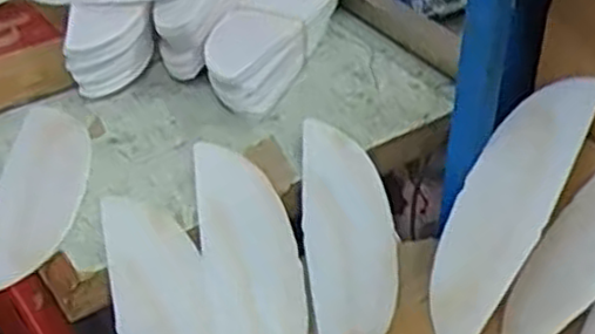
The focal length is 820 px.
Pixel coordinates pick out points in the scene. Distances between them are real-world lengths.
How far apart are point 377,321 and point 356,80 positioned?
0.269 meters

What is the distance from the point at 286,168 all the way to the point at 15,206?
217mm

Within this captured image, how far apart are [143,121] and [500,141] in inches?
12.76

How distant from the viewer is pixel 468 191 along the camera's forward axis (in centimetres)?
61.6

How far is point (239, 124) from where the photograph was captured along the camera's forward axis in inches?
28.69

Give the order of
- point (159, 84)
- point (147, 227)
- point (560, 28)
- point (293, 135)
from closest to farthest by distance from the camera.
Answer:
1. point (560, 28)
2. point (147, 227)
3. point (293, 135)
4. point (159, 84)

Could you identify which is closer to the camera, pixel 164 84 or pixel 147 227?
pixel 147 227

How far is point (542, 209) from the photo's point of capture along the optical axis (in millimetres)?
578

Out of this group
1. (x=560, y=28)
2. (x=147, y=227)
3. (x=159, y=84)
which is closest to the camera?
(x=560, y=28)

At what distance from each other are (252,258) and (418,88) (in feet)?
0.845

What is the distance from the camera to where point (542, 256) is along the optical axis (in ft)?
1.919

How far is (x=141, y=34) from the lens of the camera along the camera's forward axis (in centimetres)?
78.4

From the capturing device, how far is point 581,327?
0.571 m

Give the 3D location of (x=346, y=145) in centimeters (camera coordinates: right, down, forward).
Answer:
(4.2, -1.8, 68.7)

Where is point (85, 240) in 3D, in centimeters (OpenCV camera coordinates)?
(-16.1, 5.6, 62.7)

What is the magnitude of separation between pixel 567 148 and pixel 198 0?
15.02 inches

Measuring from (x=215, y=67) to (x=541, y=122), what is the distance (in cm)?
30.3

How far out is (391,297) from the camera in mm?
623

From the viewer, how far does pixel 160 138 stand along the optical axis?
2.367 feet

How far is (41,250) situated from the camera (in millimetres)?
604

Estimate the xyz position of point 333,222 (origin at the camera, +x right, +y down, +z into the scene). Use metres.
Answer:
(0.030, 0.045, 0.667)

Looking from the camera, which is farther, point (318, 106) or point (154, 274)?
point (318, 106)

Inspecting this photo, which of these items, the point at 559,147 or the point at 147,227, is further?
the point at 147,227
